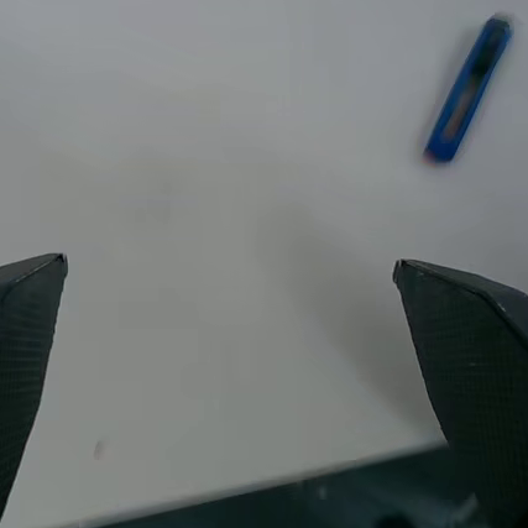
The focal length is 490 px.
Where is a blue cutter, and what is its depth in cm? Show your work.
Pixel: (469, 108)
Edge pixels: (454, 82), (482, 95)
Span in the image = sqrt((482 - 454)**2 + (95 - 82)**2) = 31 px
Actual span ~ 1.4 cm
Depth = focal length * actual span / span in the image = 490 * 1.4 / 31 = 22.1 cm
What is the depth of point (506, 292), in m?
0.073
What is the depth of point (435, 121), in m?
0.223
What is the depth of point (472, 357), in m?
0.074
